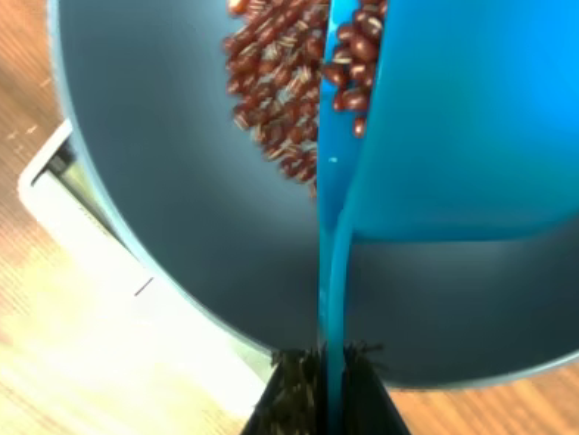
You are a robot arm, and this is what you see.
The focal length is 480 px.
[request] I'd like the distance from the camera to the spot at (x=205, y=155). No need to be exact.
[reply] That's 17 centimeters.
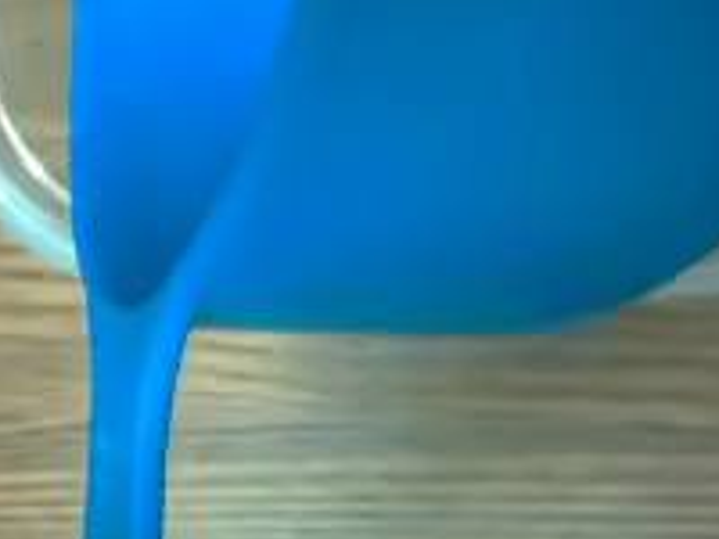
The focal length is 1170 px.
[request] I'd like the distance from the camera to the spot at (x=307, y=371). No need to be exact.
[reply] That's 26 centimeters.
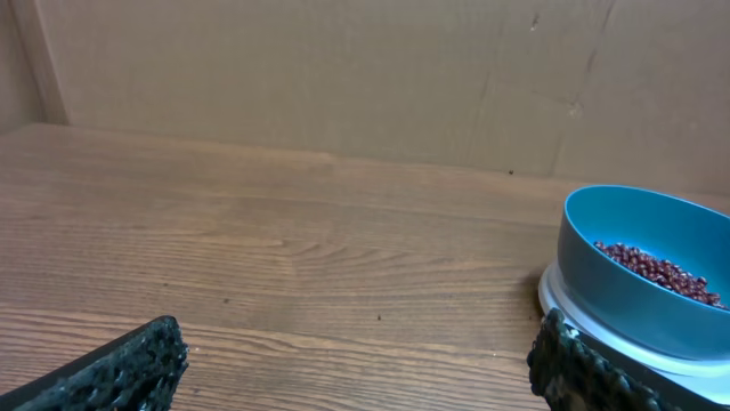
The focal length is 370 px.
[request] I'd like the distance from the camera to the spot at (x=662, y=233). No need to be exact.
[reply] That's 35 centimeters.
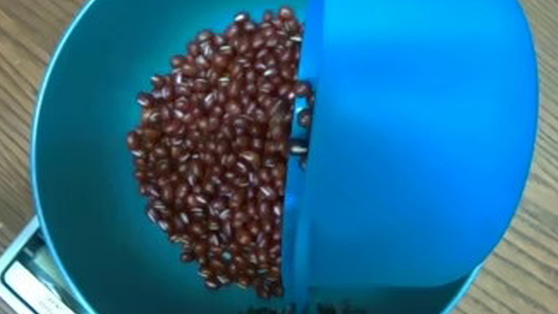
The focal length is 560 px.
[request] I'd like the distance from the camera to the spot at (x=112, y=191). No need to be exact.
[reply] That's 24 centimeters.
